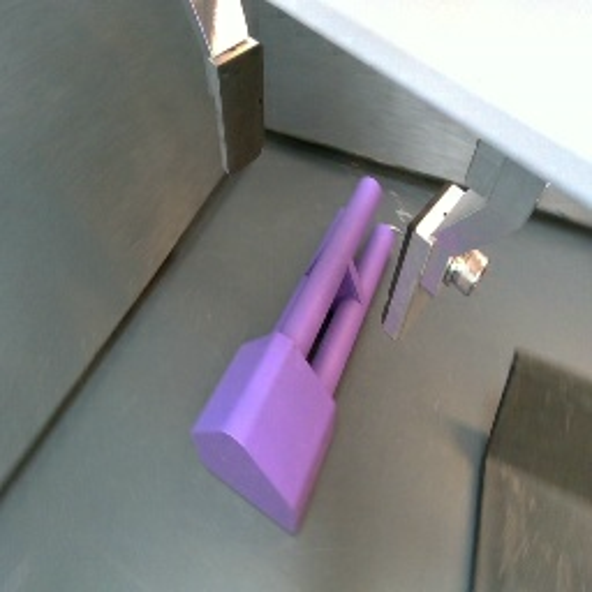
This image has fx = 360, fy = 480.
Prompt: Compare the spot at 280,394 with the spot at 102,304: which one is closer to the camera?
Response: the spot at 280,394

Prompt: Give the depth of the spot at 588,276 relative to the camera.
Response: 23.0 centimetres

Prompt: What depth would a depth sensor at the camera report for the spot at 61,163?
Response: 20.5 centimetres

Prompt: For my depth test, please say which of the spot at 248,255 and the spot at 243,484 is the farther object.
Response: the spot at 248,255

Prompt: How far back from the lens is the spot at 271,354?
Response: 15.2 centimetres

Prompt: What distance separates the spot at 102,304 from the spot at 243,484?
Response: 11.9 centimetres

